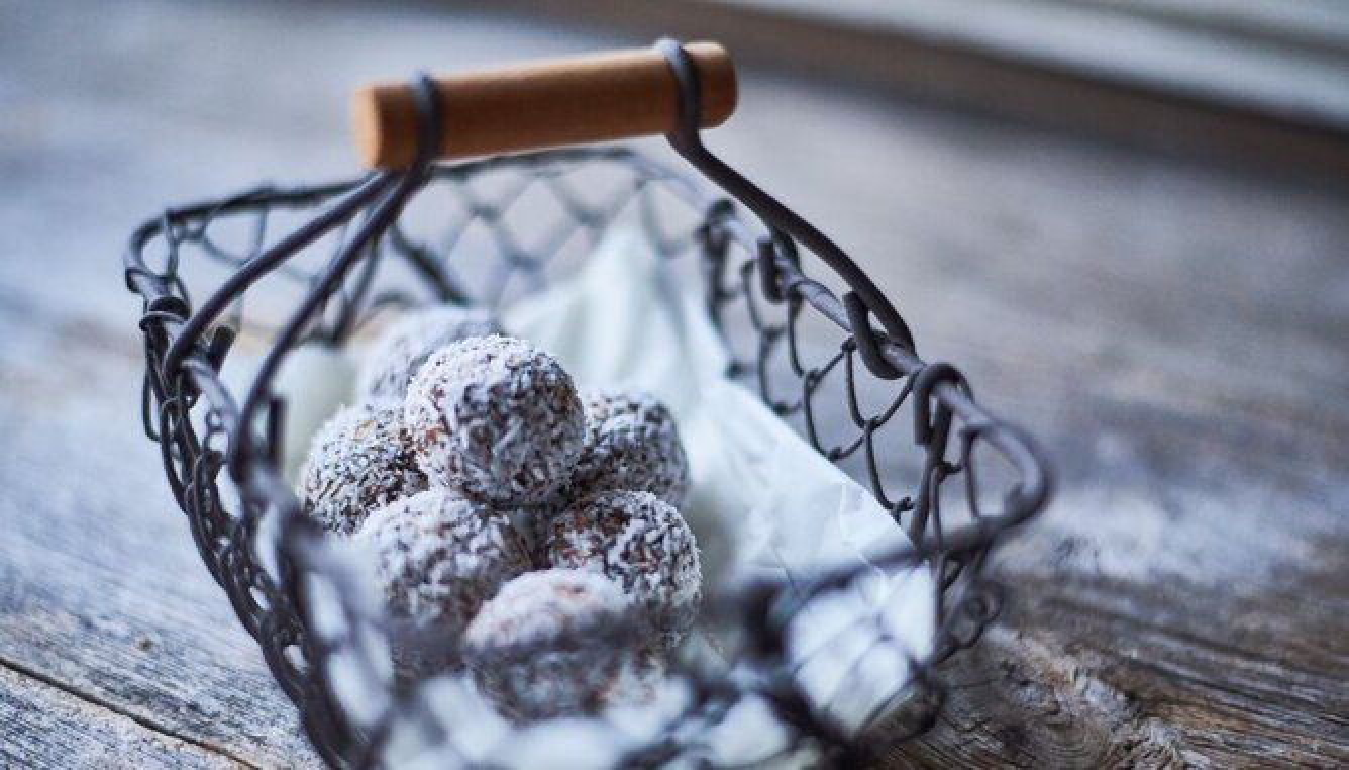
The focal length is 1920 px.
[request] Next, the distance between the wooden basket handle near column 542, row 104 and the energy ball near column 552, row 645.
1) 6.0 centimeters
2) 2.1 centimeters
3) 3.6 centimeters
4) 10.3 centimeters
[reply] 4) 10.3 centimeters
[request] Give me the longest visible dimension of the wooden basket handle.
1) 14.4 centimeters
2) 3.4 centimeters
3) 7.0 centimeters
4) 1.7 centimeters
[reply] 3) 7.0 centimeters
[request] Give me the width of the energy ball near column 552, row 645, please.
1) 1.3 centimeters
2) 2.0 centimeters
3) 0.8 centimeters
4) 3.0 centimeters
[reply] 4) 3.0 centimeters
